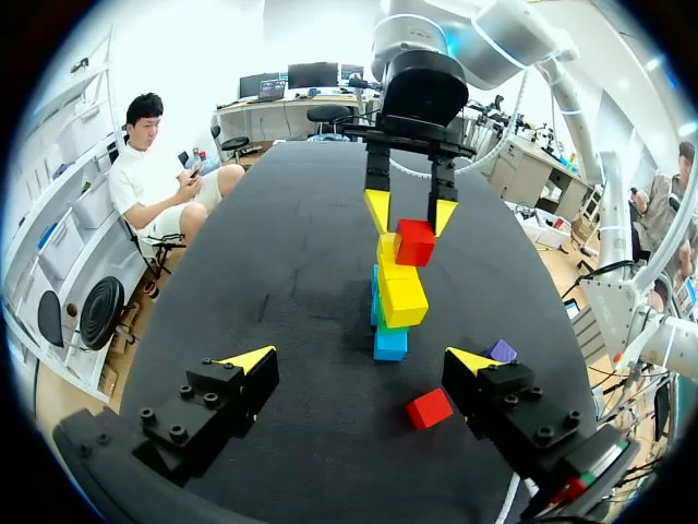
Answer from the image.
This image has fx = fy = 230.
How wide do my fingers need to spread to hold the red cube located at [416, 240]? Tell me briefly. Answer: Measured across, the red cube located at [416, 240] comes to 3.5 centimetres.
